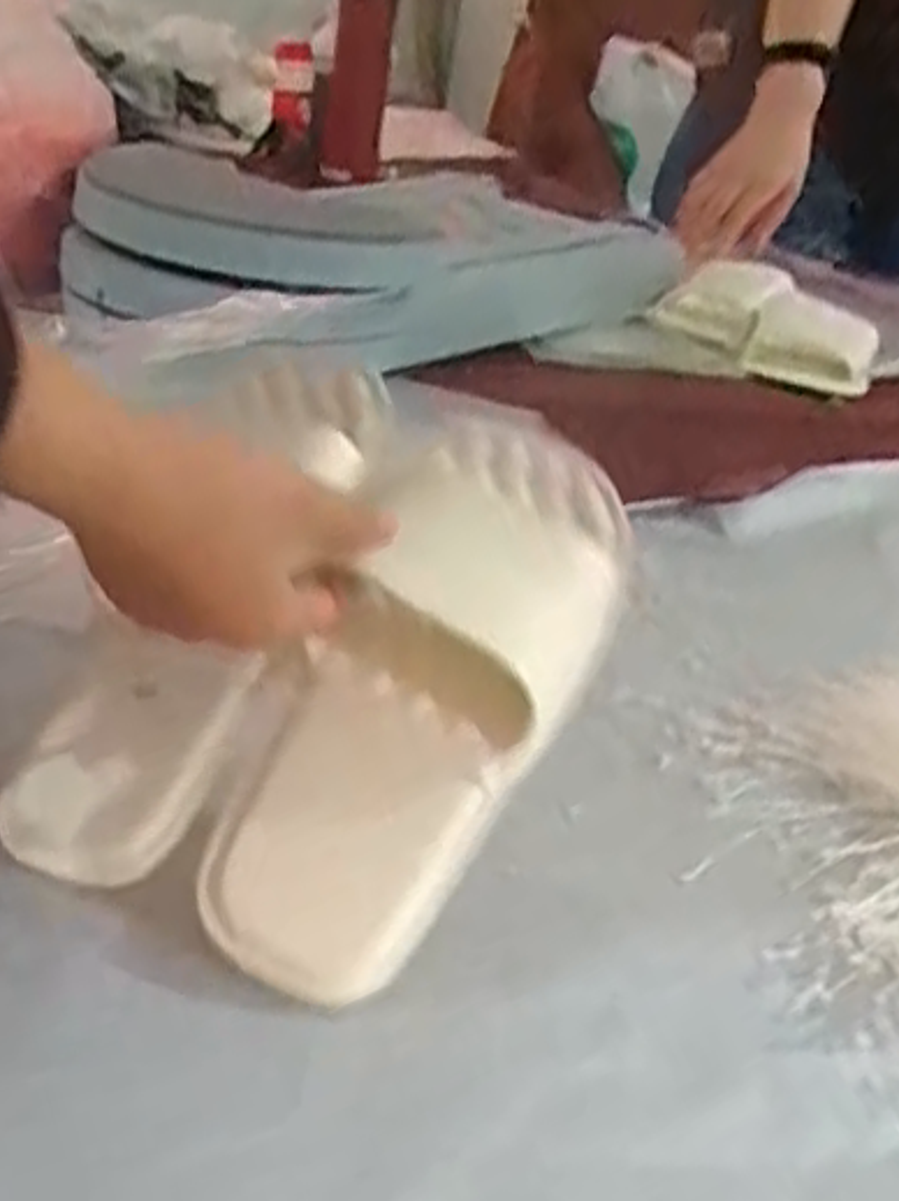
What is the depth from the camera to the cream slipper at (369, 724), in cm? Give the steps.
Edges: (546, 433), (293, 996)
Physical span parallel to the image plane ≈ 22.2 cm
Span in the image = √((546 - 293)² + (996 - 433)²) = 617 px
Focal length ≈ 1320 px
Depth = focal length × physical span / span in the image = 1320 × 22.2 / 617 = 47.5 cm
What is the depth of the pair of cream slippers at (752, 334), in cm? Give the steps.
Edges: (673, 288), (868, 389)
Physical span parallel to the image plane ≈ 18.2 cm
Span in the image = √((868 - 673)² + (389 - 288)²) = 220 px
Depth = focal length × physical span / span in the image = 1320 × 18.2 / 220 = 109.2 cm
